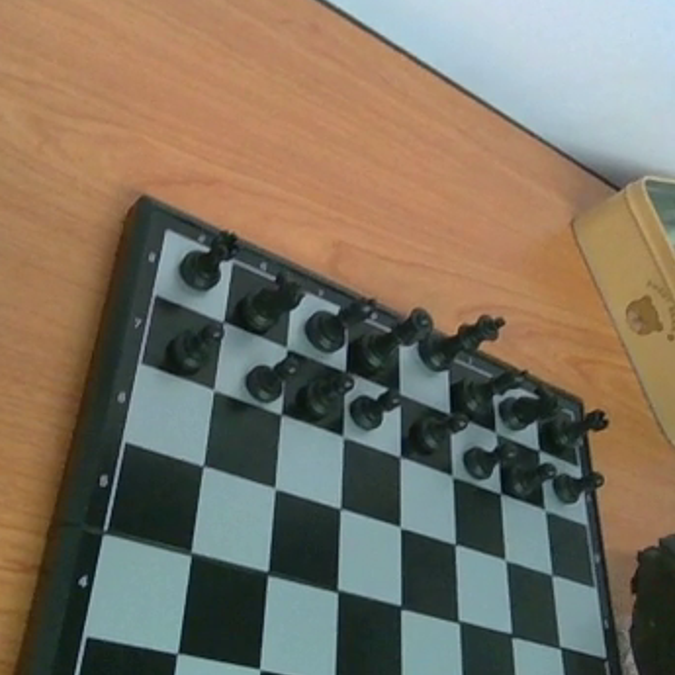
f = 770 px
Q1. In your own frame, how far and which ways do you need to move to touch the board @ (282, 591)? [cm]
A1. 0.2 centimeters to the right, 13.9 centimeters down and 13.7 centimeters forward.

